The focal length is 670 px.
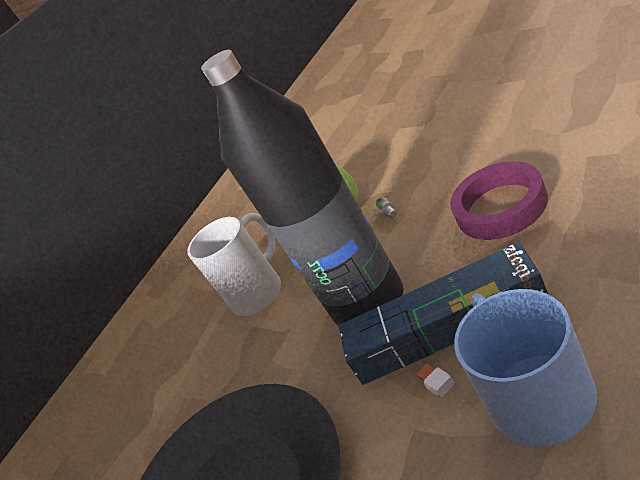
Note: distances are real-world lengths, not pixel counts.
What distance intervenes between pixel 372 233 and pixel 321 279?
7.1cm

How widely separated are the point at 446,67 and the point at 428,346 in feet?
1.854

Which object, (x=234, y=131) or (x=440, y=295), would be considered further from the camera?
(x=440, y=295)

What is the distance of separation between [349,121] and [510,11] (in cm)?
31.9

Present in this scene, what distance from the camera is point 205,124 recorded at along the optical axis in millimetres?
1267

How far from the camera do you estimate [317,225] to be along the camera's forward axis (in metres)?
0.628

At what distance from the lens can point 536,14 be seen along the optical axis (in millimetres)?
1040

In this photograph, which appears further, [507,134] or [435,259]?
[507,134]

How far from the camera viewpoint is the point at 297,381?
70.0 cm

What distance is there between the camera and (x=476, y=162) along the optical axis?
83.3cm

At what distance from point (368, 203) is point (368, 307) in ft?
0.718

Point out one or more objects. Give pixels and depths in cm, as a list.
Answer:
- mug [237, 263]: 77.8 cm

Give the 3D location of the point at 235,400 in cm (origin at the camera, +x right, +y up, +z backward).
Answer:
(-8.7, -16.6, -69.6)

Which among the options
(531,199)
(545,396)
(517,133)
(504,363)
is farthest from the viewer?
(517,133)

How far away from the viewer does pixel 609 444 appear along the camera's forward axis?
0.500 m

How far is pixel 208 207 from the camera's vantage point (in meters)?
1.081

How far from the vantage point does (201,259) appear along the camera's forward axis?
30.25 inches

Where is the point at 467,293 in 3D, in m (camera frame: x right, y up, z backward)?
(0.137, -0.050, -0.622)
